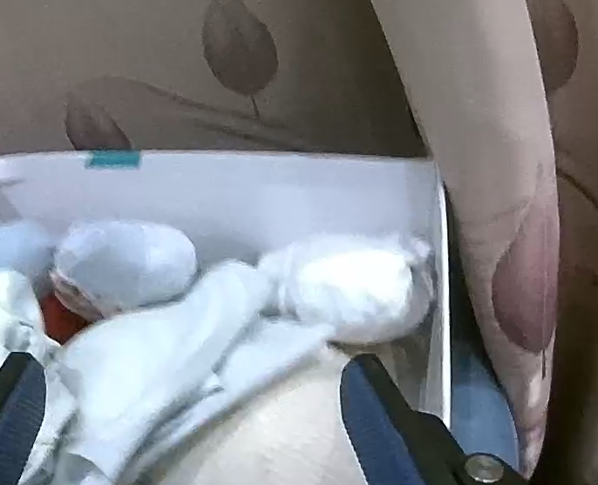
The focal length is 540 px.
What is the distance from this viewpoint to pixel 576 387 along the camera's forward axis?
445 mm

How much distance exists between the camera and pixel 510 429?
28.2 centimetres

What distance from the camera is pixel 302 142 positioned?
41.4 cm

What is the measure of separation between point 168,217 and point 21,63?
0.210 meters

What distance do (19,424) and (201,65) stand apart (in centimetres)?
33.8

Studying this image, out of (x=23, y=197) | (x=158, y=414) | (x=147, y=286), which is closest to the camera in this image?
(x=158, y=414)

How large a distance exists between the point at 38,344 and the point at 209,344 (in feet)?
0.231

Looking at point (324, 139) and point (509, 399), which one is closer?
point (509, 399)

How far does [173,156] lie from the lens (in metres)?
0.309

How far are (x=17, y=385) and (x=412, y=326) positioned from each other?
0.193 meters

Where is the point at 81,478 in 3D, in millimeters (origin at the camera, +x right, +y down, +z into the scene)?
(-70, 81, 157)

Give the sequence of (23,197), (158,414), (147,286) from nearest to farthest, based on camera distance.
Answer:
(158,414) < (147,286) < (23,197)

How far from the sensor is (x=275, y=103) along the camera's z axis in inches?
15.58

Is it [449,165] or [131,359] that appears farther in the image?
[449,165]

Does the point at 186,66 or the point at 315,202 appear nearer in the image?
the point at 315,202

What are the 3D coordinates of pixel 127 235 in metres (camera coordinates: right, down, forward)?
(-0.087, -0.003, 0.262)

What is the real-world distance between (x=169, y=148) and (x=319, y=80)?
0.139 metres

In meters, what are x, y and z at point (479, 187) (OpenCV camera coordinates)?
(0.092, -0.026, 0.258)

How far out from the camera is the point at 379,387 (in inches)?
4.12

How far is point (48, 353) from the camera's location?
0.629 feet

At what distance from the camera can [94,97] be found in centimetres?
40.7

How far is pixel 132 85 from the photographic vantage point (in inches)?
15.60

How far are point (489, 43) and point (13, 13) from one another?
14.02 inches
